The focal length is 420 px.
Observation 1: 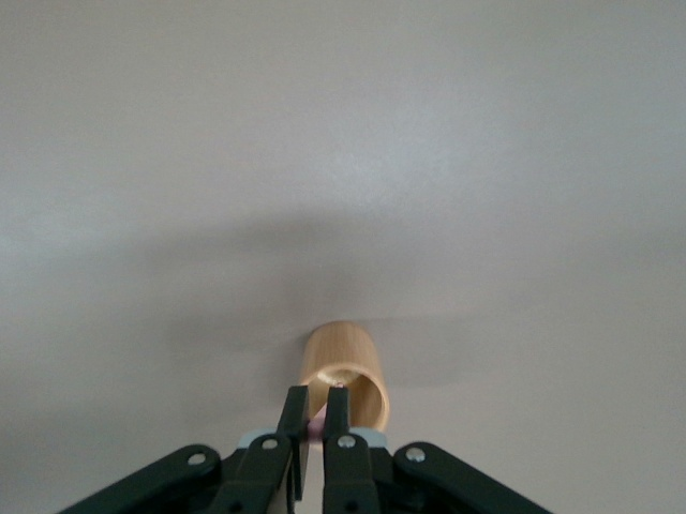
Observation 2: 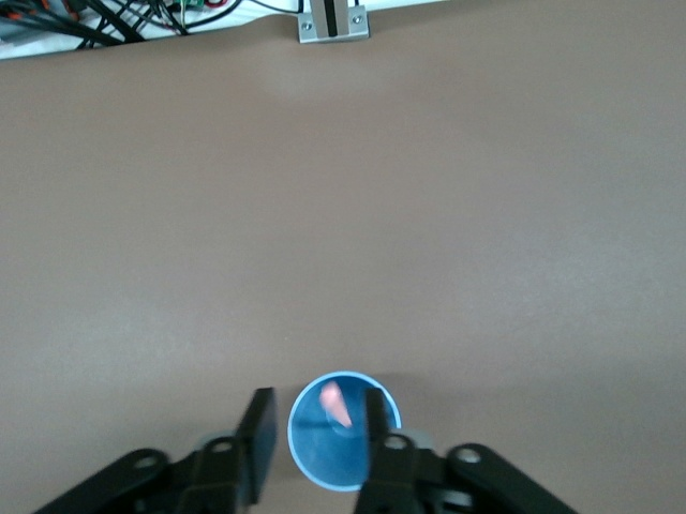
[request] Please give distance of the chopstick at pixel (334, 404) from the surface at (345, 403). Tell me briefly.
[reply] 1.0 cm
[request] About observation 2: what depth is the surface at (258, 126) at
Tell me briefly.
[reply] 46.3 cm or so.
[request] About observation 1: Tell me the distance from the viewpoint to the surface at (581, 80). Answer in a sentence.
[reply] The camera is 43.3 cm from the surface at (581, 80).
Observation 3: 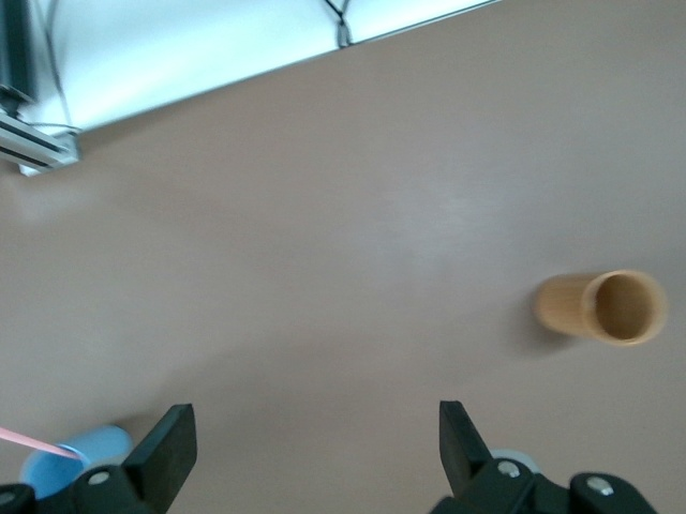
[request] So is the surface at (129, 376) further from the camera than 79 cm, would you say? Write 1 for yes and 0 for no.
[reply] 0
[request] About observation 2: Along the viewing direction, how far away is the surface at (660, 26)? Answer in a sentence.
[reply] I'd estimate 45.2 cm.
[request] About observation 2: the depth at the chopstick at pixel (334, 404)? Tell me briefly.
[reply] Estimated at 34.3 cm.
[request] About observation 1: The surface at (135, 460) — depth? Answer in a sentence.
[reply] The depth is 48.9 cm.
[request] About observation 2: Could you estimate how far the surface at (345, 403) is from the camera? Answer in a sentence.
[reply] The surface at (345, 403) sits about 34.7 cm away.
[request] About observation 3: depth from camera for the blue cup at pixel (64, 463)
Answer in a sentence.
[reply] The blue cup at pixel (64, 463) sits about 51.8 cm away.
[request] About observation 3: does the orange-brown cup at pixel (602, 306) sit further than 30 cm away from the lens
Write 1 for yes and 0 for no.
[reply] 1
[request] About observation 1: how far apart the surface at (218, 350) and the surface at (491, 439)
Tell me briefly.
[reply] approx 34.0 cm
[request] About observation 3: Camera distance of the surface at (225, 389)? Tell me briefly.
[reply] Maybe 57.2 cm.
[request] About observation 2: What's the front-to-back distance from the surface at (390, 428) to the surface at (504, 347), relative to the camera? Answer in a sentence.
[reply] The surface at (504, 347) sits 26.6 cm further back.
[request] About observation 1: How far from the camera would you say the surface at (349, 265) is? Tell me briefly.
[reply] Looks like 45.8 cm.
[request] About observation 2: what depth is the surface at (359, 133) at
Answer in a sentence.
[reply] Its depth is about 45.1 cm.
